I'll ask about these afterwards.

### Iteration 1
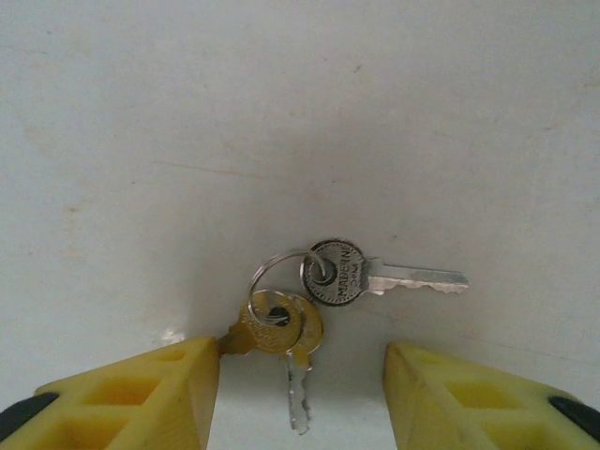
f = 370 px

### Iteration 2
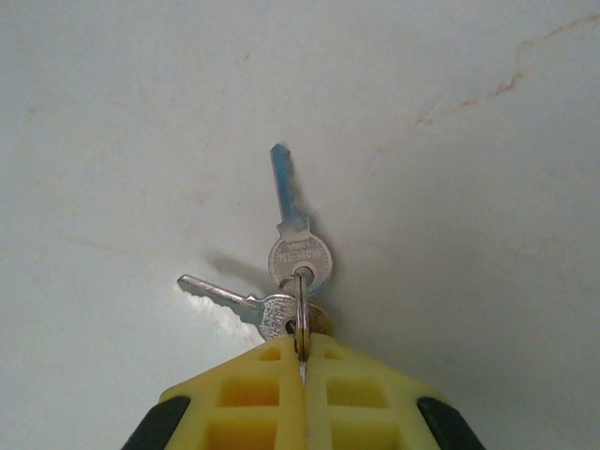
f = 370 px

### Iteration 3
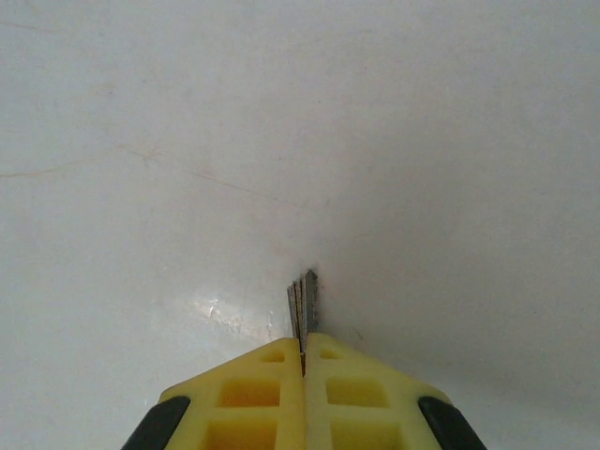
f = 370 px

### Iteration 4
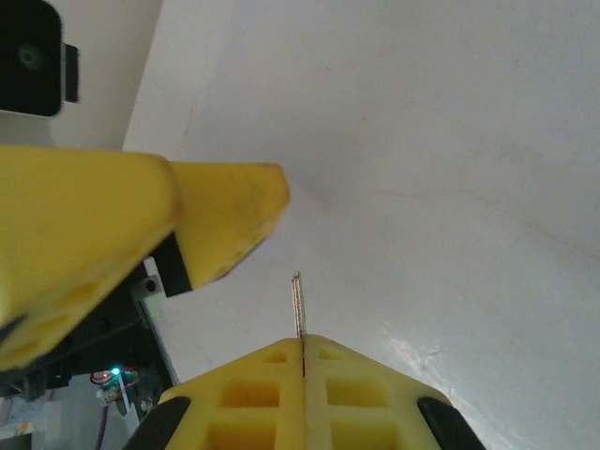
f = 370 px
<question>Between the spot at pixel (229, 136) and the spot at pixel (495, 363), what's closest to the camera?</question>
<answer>the spot at pixel (495, 363)</answer>
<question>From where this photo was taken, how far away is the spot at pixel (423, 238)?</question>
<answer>0.176 metres</answer>
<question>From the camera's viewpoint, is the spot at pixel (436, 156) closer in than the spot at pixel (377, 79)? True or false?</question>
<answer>true</answer>
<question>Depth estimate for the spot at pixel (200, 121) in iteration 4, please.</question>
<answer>0.369 metres</answer>
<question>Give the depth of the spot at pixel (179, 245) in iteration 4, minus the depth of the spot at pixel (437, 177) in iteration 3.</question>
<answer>0.060 metres</answer>
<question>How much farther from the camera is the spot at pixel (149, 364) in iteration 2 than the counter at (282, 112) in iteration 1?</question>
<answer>0.033 metres</answer>
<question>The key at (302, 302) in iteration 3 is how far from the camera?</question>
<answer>0.099 metres</answer>
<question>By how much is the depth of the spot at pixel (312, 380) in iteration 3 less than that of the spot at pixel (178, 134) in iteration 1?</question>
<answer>0.020 metres</answer>
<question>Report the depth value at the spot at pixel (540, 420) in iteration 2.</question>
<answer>0.087 metres</answer>
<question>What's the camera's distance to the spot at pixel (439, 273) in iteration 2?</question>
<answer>0.090 metres</answer>
